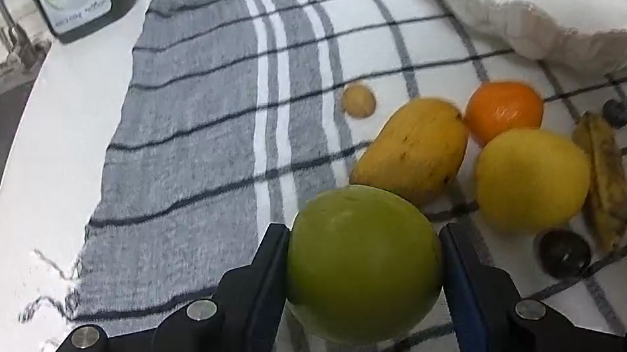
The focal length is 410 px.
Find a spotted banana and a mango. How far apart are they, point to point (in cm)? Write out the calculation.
Spotted banana: at (603, 178), depth ≈ 19.6 cm
Mango: at (412, 150), depth ≈ 20.8 cm
Offset in the image plane ≈ 10.8 cm
Depth offset = 20.8 - 19.6 = 1.2 cm
Total distance = √(offset in the image plane² + depth offset²) = √(10.8² + 1.2²) = 10.9 cm
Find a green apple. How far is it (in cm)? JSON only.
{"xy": [363, 262], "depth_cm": 9.3}
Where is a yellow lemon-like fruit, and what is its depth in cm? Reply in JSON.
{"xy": [531, 178], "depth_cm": 17.6}
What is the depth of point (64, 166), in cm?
25.7
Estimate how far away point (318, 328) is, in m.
0.101
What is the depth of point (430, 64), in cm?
30.3
